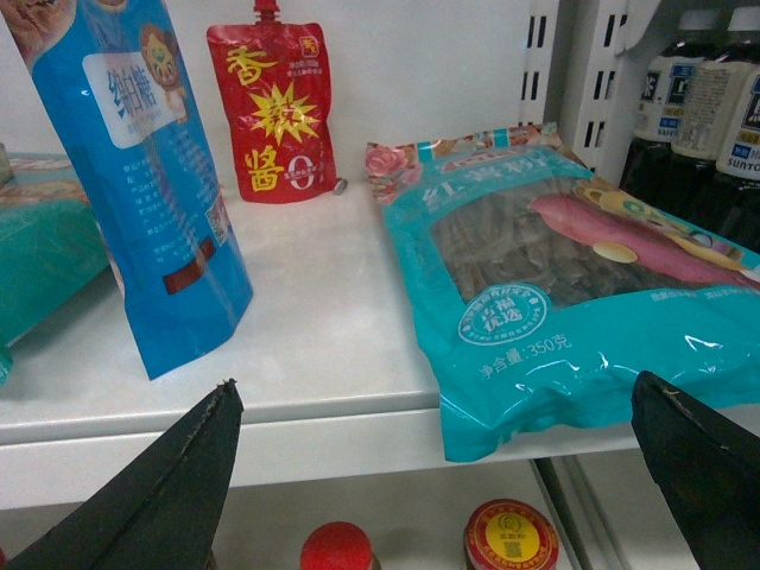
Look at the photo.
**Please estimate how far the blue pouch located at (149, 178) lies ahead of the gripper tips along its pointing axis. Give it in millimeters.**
Roughly 123 millimeters.

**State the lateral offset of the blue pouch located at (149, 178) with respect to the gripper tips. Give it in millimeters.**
109 millimeters to the left.

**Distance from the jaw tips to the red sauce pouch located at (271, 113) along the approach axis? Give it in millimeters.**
Roughly 369 millimeters.

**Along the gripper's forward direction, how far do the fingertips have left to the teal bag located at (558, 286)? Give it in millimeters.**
Roughly 123 millimeters.

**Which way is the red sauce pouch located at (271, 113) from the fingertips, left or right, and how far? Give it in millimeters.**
111 millimeters to the left.

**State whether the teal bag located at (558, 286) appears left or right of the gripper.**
Right.

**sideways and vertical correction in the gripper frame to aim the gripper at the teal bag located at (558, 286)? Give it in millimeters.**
72 millimeters to the right, 41 millimeters down.

